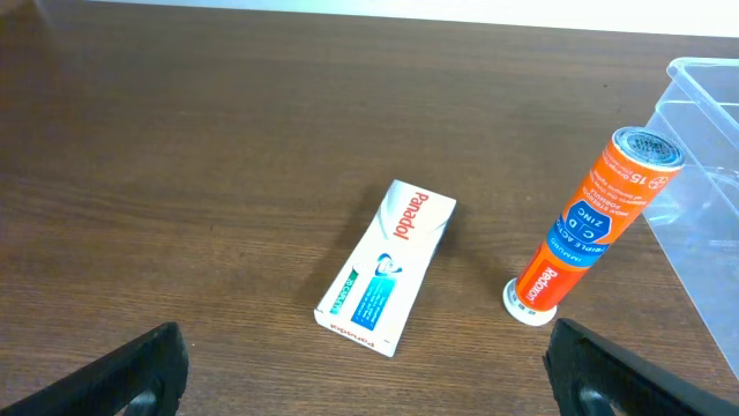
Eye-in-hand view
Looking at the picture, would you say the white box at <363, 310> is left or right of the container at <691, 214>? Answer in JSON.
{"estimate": "left"}

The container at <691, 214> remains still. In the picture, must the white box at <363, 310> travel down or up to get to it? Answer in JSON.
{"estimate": "up"}

